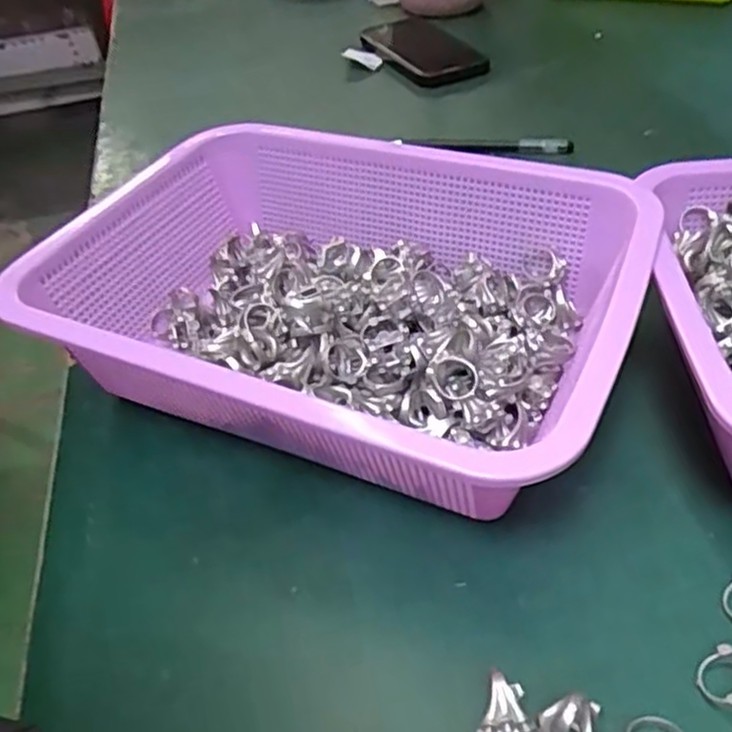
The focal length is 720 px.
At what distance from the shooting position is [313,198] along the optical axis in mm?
486

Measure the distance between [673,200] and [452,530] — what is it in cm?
23.1

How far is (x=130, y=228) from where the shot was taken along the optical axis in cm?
43.6

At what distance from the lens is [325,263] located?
1.446 feet

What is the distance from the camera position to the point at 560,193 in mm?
408

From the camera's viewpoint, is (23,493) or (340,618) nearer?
(340,618)

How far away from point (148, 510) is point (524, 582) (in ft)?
0.62

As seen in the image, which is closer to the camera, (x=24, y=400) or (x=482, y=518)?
(x=482, y=518)

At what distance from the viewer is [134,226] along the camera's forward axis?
438 millimetres

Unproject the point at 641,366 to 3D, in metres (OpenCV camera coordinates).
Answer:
(0.155, 0.000, 0.402)

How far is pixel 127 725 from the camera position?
0.29 meters

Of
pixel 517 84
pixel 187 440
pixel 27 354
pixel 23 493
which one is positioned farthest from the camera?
pixel 27 354

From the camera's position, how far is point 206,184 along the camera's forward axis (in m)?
0.48

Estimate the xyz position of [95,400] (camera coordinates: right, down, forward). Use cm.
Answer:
(-15.5, 2.0, 41.9)

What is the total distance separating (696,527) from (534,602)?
89mm

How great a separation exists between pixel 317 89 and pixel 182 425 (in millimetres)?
524

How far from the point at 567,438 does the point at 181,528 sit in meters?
0.20

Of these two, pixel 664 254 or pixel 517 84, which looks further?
pixel 517 84

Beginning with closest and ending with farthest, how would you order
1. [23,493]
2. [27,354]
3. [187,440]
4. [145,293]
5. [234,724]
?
1. [234,724]
2. [187,440]
3. [145,293]
4. [23,493]
5. [27,354]

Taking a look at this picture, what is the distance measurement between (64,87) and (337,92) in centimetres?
158.5

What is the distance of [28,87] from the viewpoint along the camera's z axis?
211.6 centimetres

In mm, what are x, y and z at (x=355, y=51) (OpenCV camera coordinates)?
(-11, -328, 763)

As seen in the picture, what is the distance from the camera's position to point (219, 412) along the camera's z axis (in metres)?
0.36
